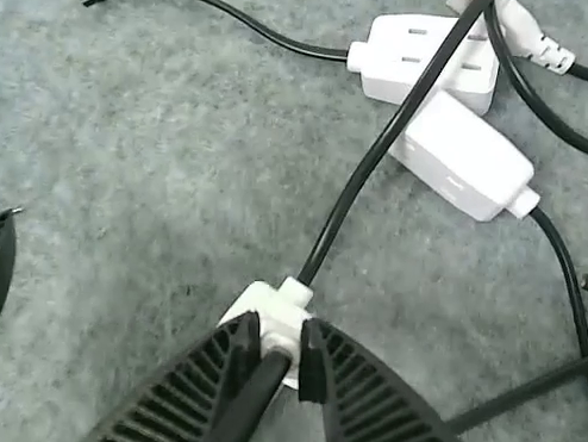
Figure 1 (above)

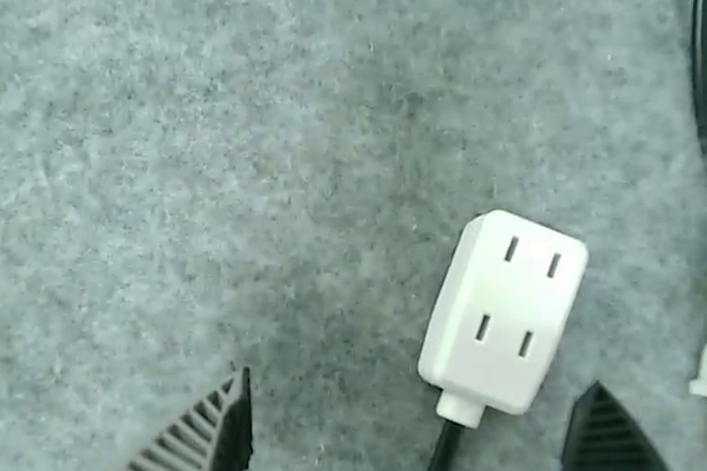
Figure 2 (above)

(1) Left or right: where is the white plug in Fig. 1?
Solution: Right.
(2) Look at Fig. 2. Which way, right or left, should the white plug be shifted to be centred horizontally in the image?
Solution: Left.
